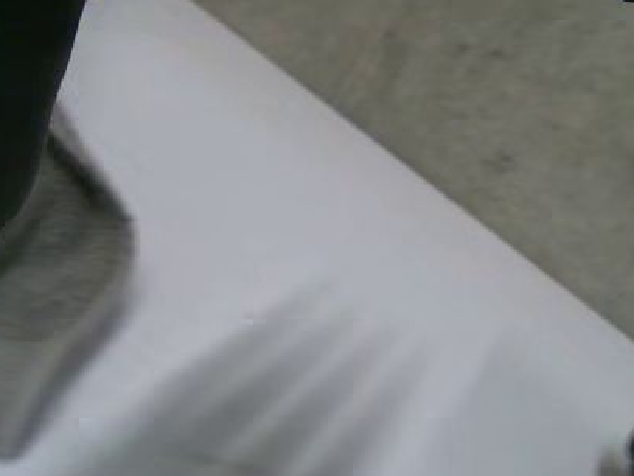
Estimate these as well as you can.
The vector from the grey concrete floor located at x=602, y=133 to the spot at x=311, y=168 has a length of 0.315 metres.
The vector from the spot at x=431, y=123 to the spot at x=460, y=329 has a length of 0.311 metres.
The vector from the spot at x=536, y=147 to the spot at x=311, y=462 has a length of 0.484 metres.
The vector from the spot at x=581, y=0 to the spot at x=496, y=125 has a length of 0.157 metres.
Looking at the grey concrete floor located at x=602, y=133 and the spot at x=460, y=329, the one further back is the grey concrete floor located at x=602, y=133.
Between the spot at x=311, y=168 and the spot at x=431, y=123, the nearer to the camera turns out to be the spot at x=311, y=168.
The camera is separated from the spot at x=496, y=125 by 0.679 metres.
